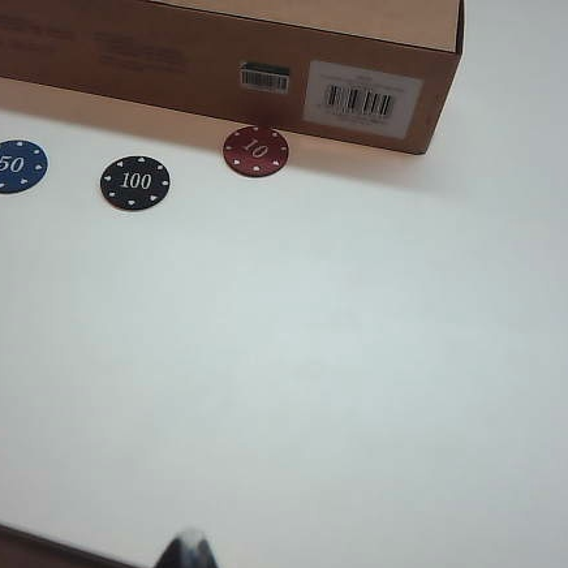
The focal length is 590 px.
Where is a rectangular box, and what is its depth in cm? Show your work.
Position in the image: (198, 59)
Endpoints: (1, 77), (454, 77)
Span in the image = 454 - 1 = 453 px
True span ≈ 26.8 cm
Depth = focal length * true span / span in the image = 590 * 26.8 / 453 = 34.9 cm
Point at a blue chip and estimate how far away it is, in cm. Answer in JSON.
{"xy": [12, 167], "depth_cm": 33.4}
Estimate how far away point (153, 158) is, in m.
0.34
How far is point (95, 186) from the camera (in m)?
0.33
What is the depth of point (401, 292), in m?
0.30
